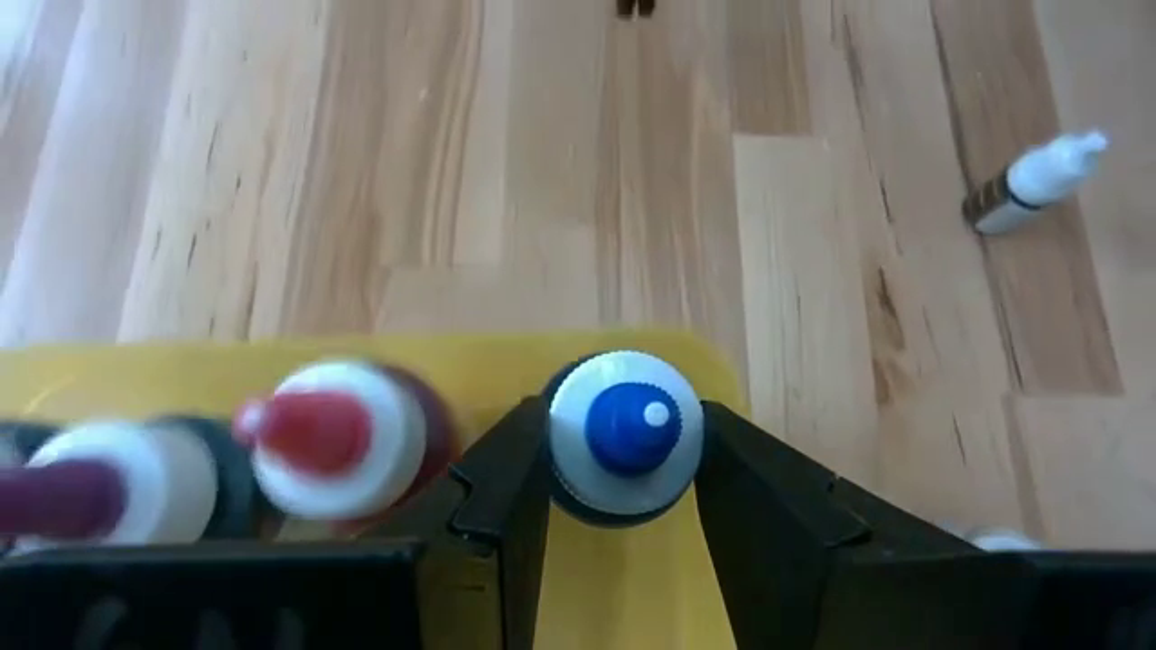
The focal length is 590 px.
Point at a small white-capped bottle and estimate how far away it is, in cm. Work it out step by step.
Position in the image: (1041, 179)
Opposite edges: (1021, 155), (1053, 203)
Apparent span = √((1053 - 1021)² + (203 - 155)²) = 58 px
Actual span ≈ 1.9 cm
Distance from the camera = focal length · actual span / apparent span = 590 · 1.9 / 58 = 19.3 cm
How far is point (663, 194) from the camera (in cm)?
22.1
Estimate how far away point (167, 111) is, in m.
0.23
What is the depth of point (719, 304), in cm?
21.0
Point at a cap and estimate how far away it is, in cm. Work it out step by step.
Position in the image: (311, 425)
Opposite edges: (303, 392), (303, 472)
Apparent span = 472 - 392 = 80 px
Actual span ≈ 1.3 cm
Distance from the camera = focal length · actual span / apparent span = 590 · 1.3 / 80 = 9.6 cm
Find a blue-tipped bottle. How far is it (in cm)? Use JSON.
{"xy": [624, 399], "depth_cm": 8.8}
